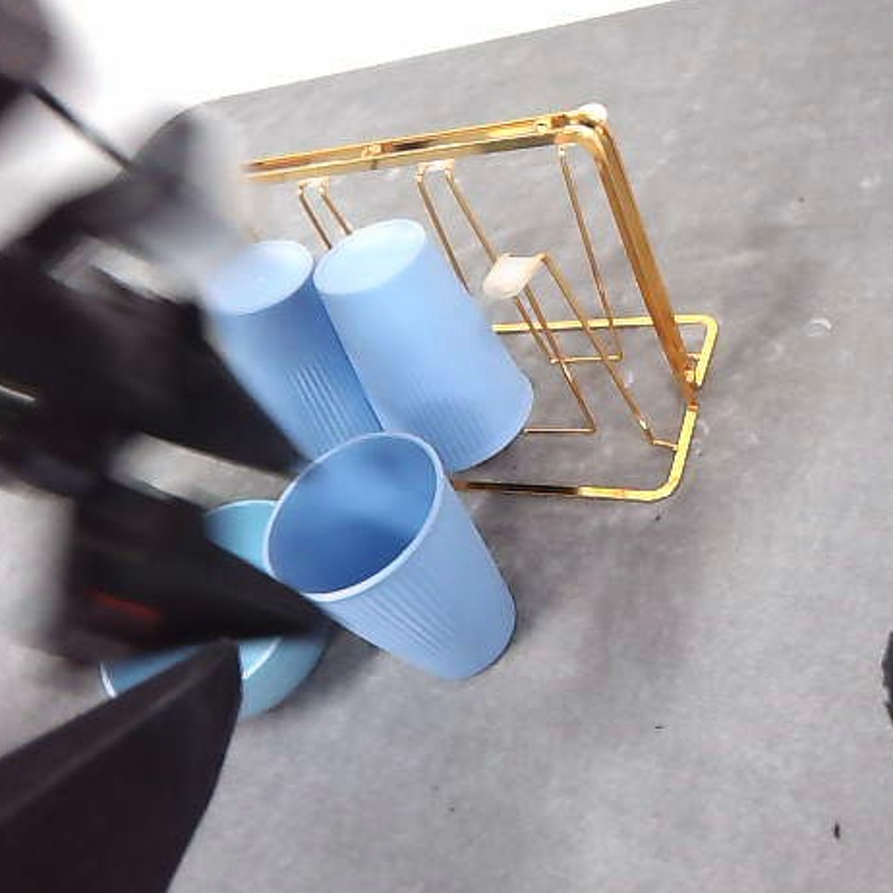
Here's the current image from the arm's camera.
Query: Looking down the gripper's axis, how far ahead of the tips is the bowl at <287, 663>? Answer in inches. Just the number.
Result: 9.6
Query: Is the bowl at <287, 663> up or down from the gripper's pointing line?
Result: down
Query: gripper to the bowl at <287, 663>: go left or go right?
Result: left
